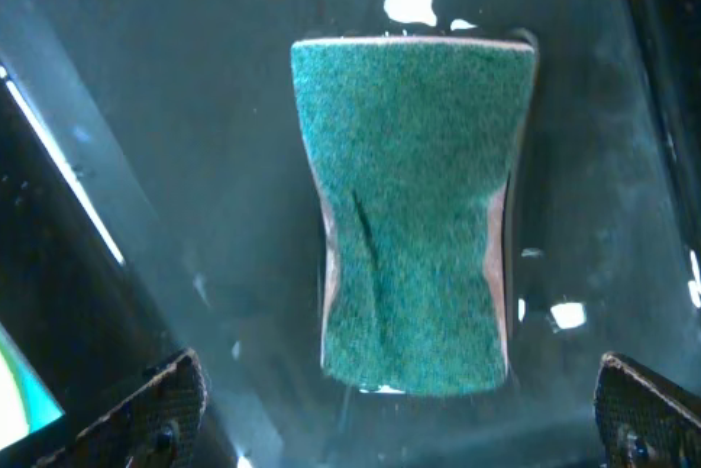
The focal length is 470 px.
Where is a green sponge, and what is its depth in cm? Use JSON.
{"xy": [412, 100], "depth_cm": 10.6}
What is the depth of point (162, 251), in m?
0.152
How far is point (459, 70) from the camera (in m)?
0.105
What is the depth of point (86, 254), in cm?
14.4
